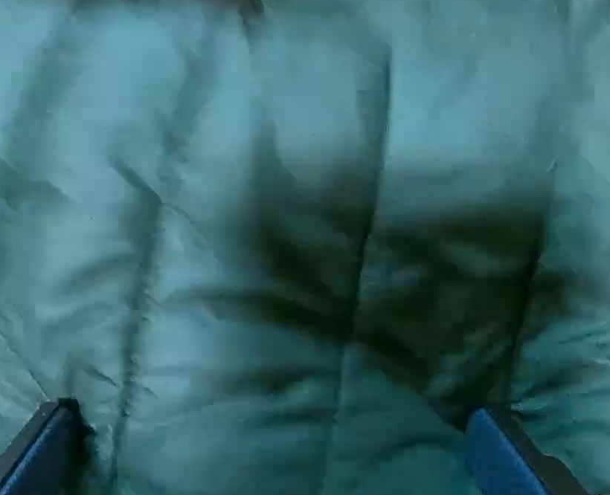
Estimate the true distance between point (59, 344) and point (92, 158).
5.1 cm
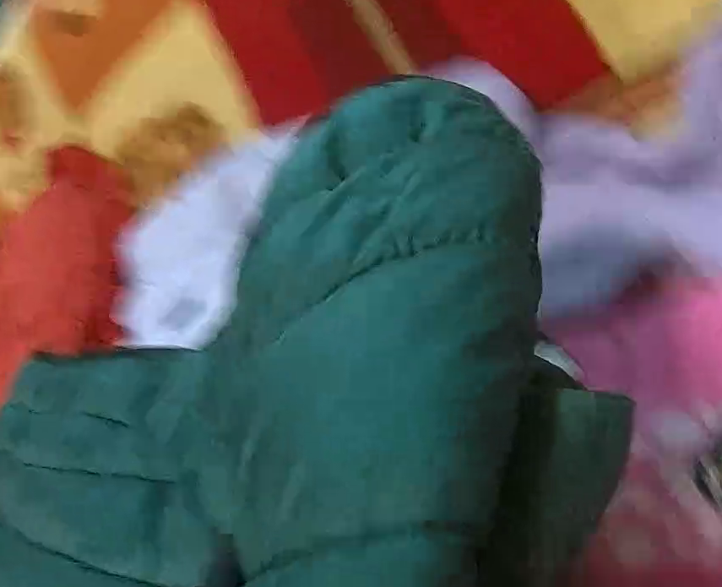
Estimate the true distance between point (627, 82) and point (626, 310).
17.0 cm
